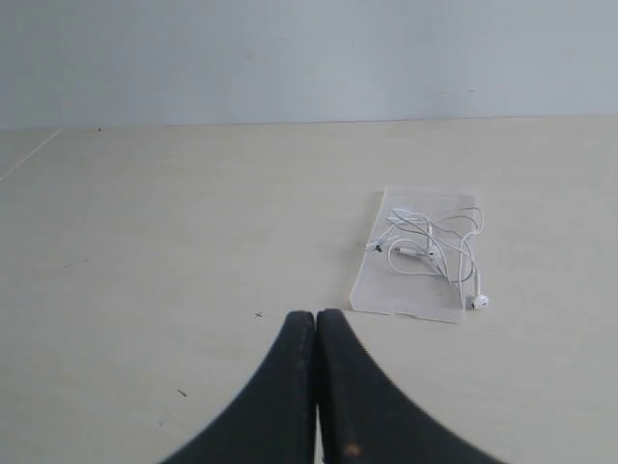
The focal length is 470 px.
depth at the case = 0.49 m
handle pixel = not in frame
